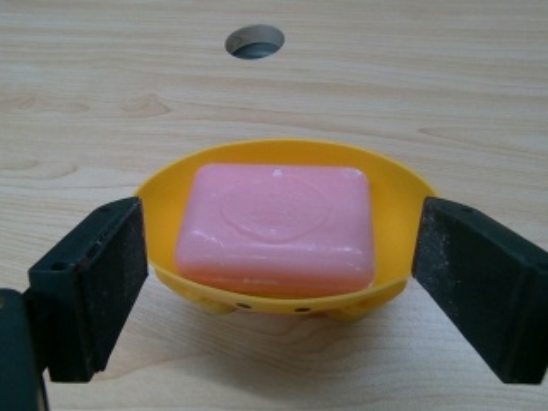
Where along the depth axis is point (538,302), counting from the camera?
approx. 0.070 m
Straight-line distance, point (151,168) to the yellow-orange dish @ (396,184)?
approx. 0.154 m
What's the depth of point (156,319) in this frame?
approx. 0.183 m
